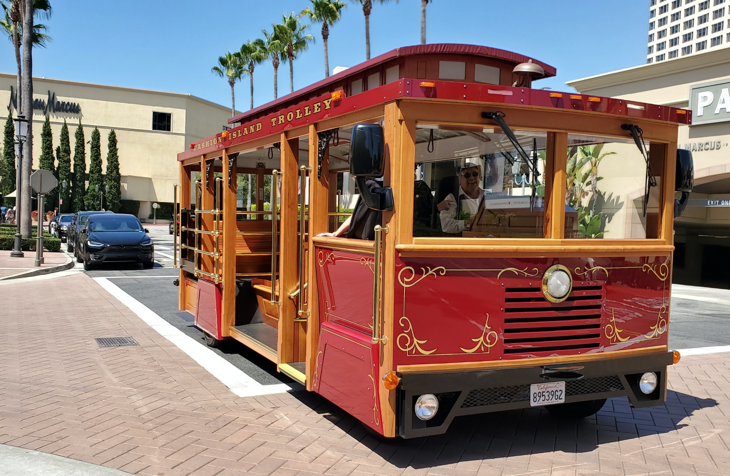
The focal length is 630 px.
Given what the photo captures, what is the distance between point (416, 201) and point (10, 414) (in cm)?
370

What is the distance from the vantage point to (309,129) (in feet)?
16.8

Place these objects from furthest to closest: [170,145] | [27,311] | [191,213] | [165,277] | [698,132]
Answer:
[170,145] → [698,132] → [165,277] → [27,311] → [191,213]

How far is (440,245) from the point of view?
406 cm

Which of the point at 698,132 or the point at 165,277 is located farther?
the point at 698,132

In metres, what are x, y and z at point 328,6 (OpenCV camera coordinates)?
(-2.07, -13.22, 35.81)

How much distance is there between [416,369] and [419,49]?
90.5 inches

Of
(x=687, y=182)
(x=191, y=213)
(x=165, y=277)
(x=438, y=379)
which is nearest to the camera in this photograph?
(x=438, y=379)

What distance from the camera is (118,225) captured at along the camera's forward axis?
749 inches

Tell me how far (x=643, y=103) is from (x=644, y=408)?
2.81 m

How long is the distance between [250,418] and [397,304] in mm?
1964

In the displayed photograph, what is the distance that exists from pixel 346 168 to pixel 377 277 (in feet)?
8.39

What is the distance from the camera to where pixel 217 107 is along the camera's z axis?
62.7 metres

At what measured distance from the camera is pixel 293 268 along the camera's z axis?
559 centimetres

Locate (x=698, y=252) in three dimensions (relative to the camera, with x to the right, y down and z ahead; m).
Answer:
(13.91, 0.59, 26.14)

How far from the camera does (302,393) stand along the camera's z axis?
19.7ft

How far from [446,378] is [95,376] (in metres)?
4.04

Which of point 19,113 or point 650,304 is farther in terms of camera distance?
point 19,113

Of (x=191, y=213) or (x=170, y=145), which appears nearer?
(x=191, y=213)

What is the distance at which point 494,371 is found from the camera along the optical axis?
4.12 meters

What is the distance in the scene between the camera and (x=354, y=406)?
14.6 ft

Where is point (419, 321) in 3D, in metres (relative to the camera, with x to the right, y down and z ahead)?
(0.35, 0.54, 4.02)

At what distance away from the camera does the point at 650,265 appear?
4.66m
